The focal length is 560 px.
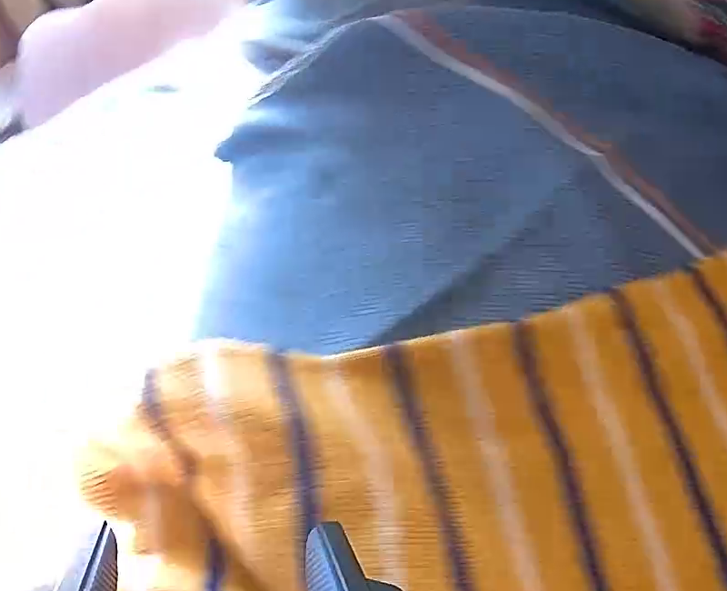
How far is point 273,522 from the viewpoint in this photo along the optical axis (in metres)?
0.147

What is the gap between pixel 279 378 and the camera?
17.3cm

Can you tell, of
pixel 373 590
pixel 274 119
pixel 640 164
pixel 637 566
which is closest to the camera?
pixel 373 590

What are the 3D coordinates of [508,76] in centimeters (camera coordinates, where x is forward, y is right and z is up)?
(23.9, 7.1, 10.0)

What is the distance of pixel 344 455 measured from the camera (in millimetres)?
161

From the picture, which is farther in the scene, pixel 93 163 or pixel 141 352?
pixel 93 163

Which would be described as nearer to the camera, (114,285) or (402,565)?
(402,565)

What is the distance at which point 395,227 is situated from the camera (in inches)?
8.25

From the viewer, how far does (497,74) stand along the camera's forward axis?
240 millimetres

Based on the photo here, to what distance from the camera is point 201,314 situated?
20.4 cm

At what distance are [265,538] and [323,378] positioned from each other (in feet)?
0.175

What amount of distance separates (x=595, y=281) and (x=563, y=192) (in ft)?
0.130

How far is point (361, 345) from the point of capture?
18.7cm

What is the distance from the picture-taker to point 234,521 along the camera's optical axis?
0.148m

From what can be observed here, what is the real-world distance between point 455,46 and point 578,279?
0.429 feet

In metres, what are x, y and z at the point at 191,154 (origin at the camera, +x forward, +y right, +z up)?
(0.251, -0.078, 0.069)

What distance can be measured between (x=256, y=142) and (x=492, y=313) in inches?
5.18

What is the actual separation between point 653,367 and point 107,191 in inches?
9.76

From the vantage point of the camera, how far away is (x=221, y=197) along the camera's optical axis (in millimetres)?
234

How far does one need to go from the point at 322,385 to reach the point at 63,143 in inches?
8.80

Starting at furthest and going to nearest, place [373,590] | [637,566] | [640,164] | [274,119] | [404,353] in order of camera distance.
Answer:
1. [274,119]
2. [640,164]
3. [404,353]
4. [637,566]
5. [373,590]

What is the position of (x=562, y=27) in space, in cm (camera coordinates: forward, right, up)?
(24.5, 10.7, 13.4)

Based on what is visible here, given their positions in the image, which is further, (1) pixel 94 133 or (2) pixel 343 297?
(1) pixel 94 133
